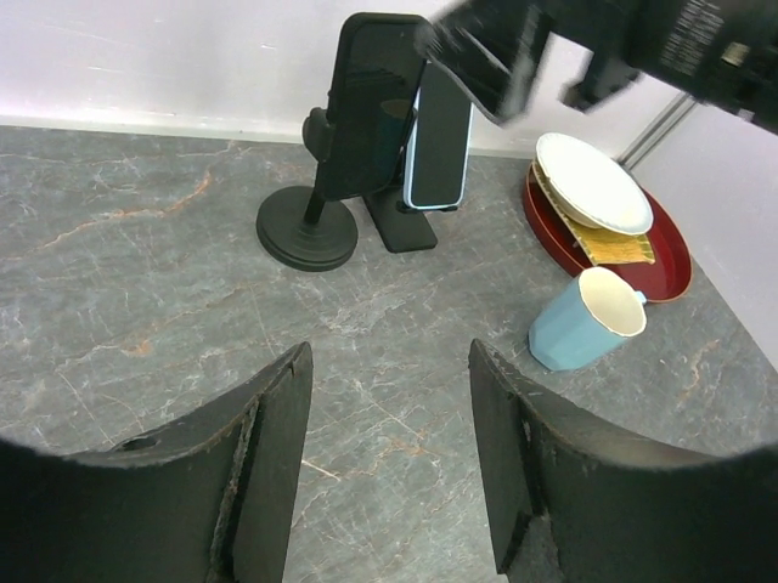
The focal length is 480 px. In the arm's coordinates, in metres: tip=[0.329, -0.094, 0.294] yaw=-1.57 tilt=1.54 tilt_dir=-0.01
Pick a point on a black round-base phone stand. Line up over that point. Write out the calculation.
Black round-base phone stand: pixel (310, 232)
Where the gripper would land: (271, 531)
Error right in the picture: about -0.007 m (measured parallel to the ground, though from here the point appears right of the landing spot)
Error up in the picture: about 0.288 m
Picture right, in the arm's axes = (cos(yaw), sin(yaw)) = (cos(-1.57), sin(-1.57)) = (0.001, -1.000)
Picture up, in the arm's axes = (-sin(yaw), cos(yaw)) = (1.000, 0.001)
Move = error right * picture right + error up * picture up = -0.007 * (0.001, -1.000) + 0.288 * (1.000, 0.001) = (0.288, 0.007) m
Goal = tip + move = (0.329, -0.094) + (0.288, 0.007) = (0.617, -0.087) m
Length of the move = sqrt(0.288^2 + 0.007^2) = 0.288 m
Lined up to begin with (within 0.02 m)? 0.288 >= 0.02, so no
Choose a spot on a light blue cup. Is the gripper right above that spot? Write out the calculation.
Light blue cup: pixel (584, 318)
Where the gripper would land: (271, 531)
Error right in the picture: about 0.260 m
Error up in the picture: about 0.189 m
Picture right, in the arm's axes = (cos(yaw), sin(yaw)) = (cos(-1.57), sin(-1.57)) = (0.001, -1.000)
Picture up, in the arm's axes = (-sin(yaw), cos(yaw)) = (1.000, 0.001)
Move = error right * picture right + error up * picture up = 0.260 * (0.001, -1.000) + 0.189 * (1.000, 0.001) = (0.189, -0.260) m
Goal = tip + move = (0.329, -0.094) + (0.189, -0.260) = (0.518, -0.354) m
Length of the move = sqrt(0.189^2 + (-0.260)^2) = 0.321 m
Lined up (within 0.02 m)? 0.321 >= 0.02, so no
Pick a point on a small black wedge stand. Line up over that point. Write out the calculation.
Small black wedge stand: pixel (401, 226)
Where the gripper would land: (271, 531)
Error right in the picture: about 0.100 m
Error up in the picture: about 0.342 m
Picture right, in the arm's axes = (cos(yaw), sin(yaw)) = (cos(-1.57), sin(-1.57)) = (0.001, -1.000)
Picture up, in the arm's axes = (-sin(yaw), cos(yaw)) = (1.000, 0.001)
Move = error right * picture right + error up * picture up = 0.100 * (0.001, -1.000) + 0.342 * (1.000, 0.001) = (0.342, -0.100) m
Goal = tip + move = (0.329, -0.094) + (0.342, -0.100) = (0.671, -0.194) m
Length of the move = sqrt(0.342^2 + (-0.100)^2) = 0.356 m
Lined up to begin with (within 0.02 m)? 0.356 >= 0.02, so no
